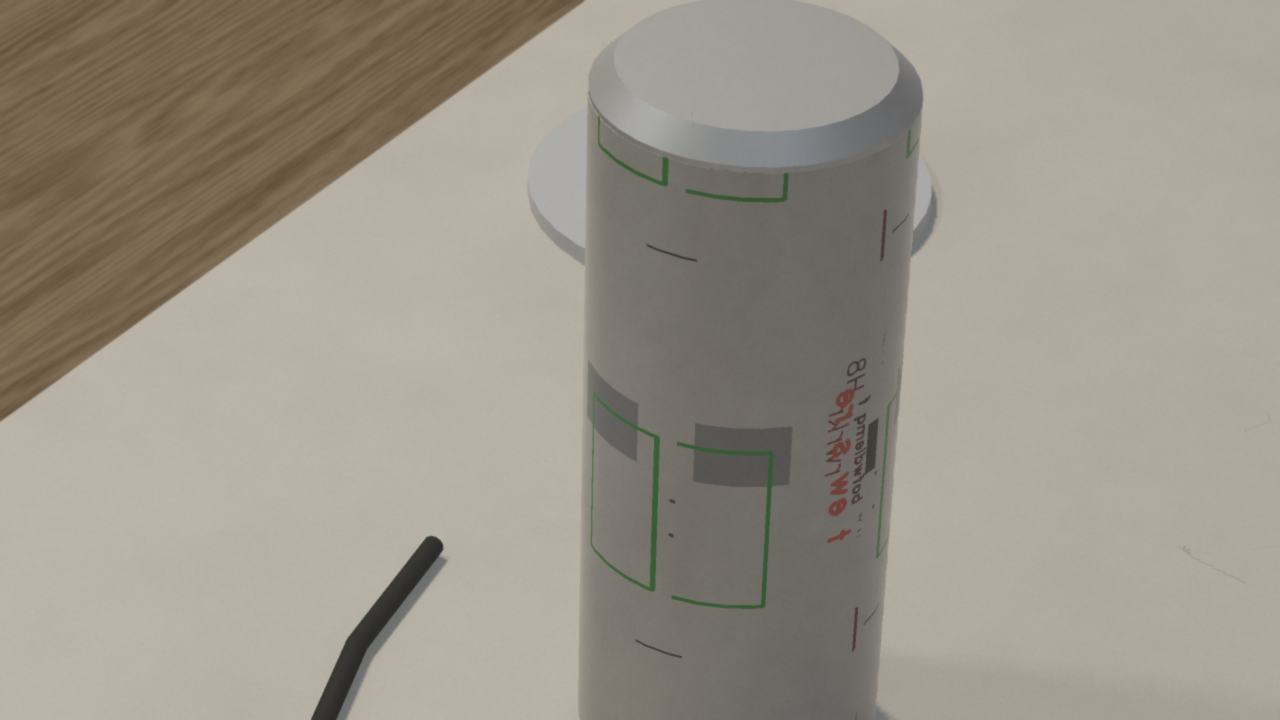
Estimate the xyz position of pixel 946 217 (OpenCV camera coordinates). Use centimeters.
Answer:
(6.9, -3.2, 75.3)

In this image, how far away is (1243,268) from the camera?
738 mm

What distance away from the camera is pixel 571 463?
66.9cm

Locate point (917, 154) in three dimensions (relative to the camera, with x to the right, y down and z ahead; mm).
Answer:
(44, -32, 531)

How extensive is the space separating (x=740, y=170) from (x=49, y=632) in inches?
7.25

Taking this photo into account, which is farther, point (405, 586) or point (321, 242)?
point (321, 242)

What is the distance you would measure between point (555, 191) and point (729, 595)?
8.47 inches

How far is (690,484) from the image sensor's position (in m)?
0.54

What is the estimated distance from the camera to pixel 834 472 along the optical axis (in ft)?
1.79

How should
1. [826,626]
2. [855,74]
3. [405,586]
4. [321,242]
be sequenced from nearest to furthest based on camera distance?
1. [855,74]
2. [826,626]
3. [405,586]
4. [321,242]

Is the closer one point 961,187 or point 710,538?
point 710,538

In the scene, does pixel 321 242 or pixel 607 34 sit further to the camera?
pixel 607 34

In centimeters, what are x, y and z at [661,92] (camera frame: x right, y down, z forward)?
(0.3, -4.1, 51.9)

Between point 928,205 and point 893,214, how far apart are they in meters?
0.23

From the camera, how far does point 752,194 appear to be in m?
0.51

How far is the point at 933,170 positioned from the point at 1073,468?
0.395 ft

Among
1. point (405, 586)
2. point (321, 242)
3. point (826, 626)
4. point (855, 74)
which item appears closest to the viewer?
point (855, 74)

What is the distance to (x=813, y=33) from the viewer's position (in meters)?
0.54

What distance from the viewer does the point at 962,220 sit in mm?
752

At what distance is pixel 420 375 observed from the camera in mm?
695

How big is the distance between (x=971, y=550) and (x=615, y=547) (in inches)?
4.39

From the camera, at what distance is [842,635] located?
566mm
